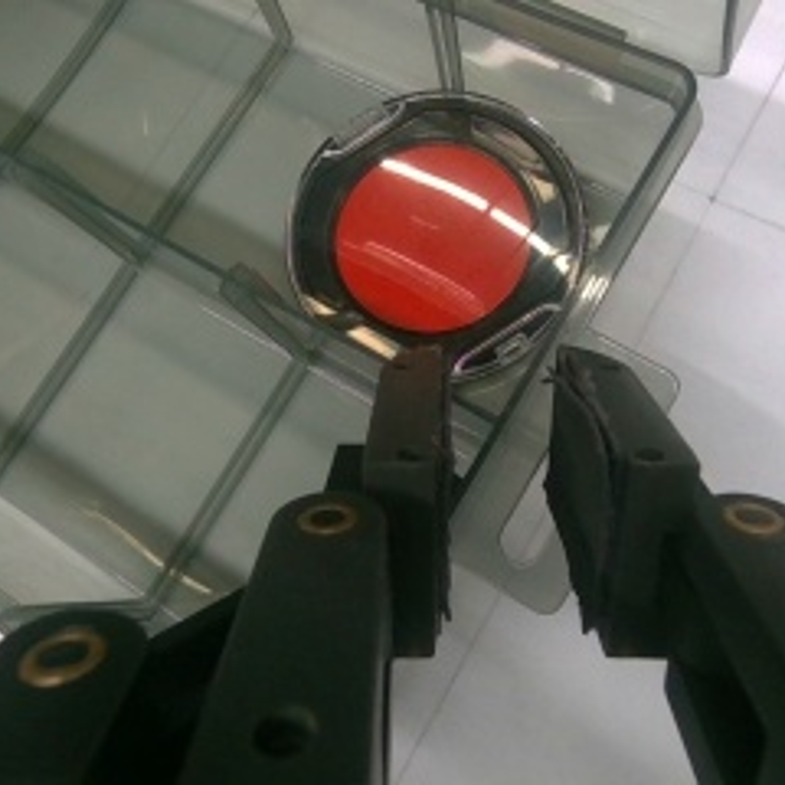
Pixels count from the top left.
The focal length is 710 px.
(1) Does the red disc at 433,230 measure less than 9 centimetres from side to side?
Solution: yep
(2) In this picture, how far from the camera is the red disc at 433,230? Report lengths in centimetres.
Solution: 14.3 centimetres
